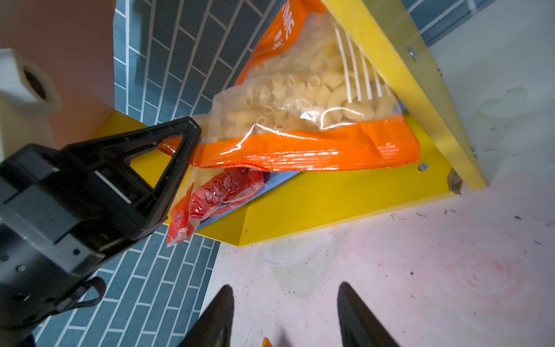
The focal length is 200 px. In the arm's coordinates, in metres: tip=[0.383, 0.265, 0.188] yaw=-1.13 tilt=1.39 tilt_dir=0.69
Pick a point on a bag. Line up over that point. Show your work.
Bag: pixel (309, 113)
Going straight down, the gripper lands at: (439, 334)
Error right in the image ~ 0.046 m, after correcting for the viewing angle (in raw pixels, the point is left of the landing spot)
Error up in the image ~ 0.082 m
Image right, in the arm's axes = (cos(yaw), sin(yaw)) = (cos(-1.13), sin(-1.13)) = (0.427, -0.904)
Image up, in the arm's axes = (-sin(yaw), cos(yaw)) = (0.904, 0.427)
Move = error right * image right + error up * image up = 0.046 * (0.427, -0.904) + 0.082 * (0.904, 0.427) = (0.094, -0.007) m
Target = tip + move = (0.383, 0.265) + (0.094, -0.007) = (0.477, 0.258) m
Distance to move = sqrt(0.094**2 + (-0.007)**2) = 0.094 m
Lined up to begin with (within 0.02 m)? 0.094 >= 0.02, so no
